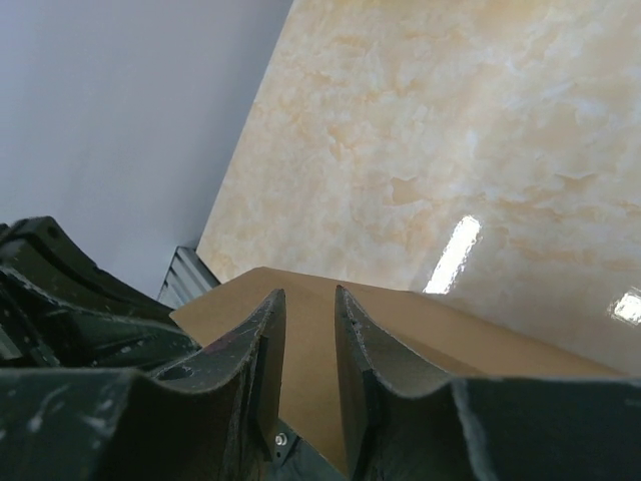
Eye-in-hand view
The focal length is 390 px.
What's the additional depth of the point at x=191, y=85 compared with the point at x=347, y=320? 475 mm
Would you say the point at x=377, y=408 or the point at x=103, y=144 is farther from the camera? The point at x=103, y=144
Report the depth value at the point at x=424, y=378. 71 mm
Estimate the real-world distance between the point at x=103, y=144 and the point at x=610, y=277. 606 mm
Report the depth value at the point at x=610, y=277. 268 mm
